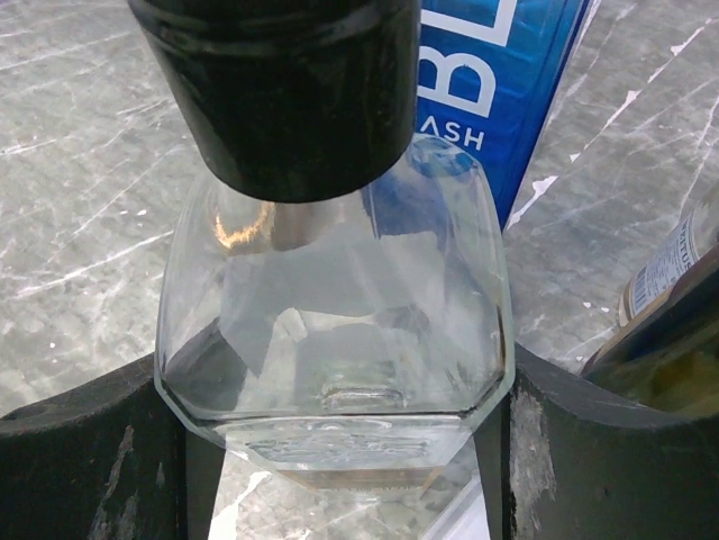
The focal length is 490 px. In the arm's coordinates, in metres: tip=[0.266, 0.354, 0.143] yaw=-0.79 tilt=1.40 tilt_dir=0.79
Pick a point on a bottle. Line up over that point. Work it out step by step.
Bottle: pixel (335, 351)
Where the gripper would land: (369, 427)
Offset right in the image ≈ 0.000 m
Offset up in the image ≈ -0.027 m (measured in the arm's xy plane; from this camera angle, the point appears above the landing spot)
Image right, in the arm's axes = (cos(yaw), sin(yaw)) = (cos(-0.79), sin(-0.79)) = (0.704, -0.710)
Image up, in the arm's axes = (-sin(yaw), cos(yaw)) = (0.710, 0.704)
Move = offset right × image right + offset up × image up = 0.000 × (0.704, -0.710) + (-0.027) × (0.710, 0.704) = (-0.019, -0.019) m
New position = tip + move = (0.266, 0.354) + (-0.019, -0.019) = (0.247, 0.335) m
Length of the move = √((-0.019)² + (-0.019)²) = 0.027 m
Already lined up (within 0.02 m)? 0.027 ≥ 0.02, so no
